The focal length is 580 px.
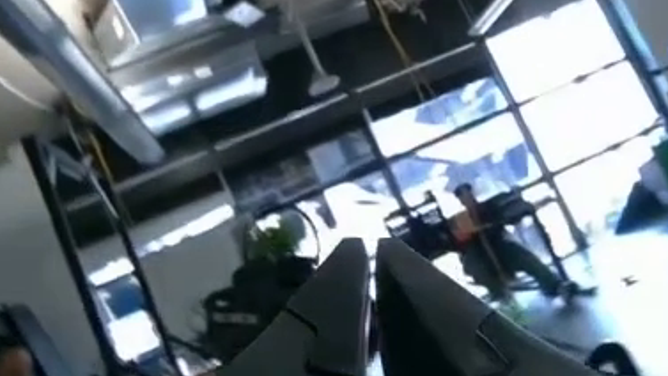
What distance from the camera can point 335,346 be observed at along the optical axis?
67mm

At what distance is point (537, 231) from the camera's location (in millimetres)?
4936

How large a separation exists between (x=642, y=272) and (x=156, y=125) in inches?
159.41

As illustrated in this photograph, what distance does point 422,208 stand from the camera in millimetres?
4938

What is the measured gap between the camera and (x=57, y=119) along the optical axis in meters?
4.602

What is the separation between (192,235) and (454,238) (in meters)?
2.209

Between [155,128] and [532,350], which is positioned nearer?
[532,350]

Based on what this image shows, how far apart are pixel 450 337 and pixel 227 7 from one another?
13.906 ft

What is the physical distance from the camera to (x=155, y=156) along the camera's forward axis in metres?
5.034

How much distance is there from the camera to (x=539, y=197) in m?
5.135

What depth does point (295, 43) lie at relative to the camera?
5284 millimetres

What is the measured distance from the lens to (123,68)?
422.3 centimetres

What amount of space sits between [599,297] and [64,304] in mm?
3813

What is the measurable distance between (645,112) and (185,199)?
421.6 centimetres

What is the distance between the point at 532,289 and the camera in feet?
15.440

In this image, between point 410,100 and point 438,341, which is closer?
point 438,341

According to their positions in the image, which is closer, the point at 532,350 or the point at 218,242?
the point at 532,350

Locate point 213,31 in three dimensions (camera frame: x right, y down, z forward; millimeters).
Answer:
(-920, -1197, 4382)

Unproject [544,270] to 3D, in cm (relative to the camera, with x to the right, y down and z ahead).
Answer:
(165.6, 64.6, 458.6)

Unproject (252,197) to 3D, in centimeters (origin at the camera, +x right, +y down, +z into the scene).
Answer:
(-72.6, 8.4, 515.9)

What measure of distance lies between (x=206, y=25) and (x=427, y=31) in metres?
2.175
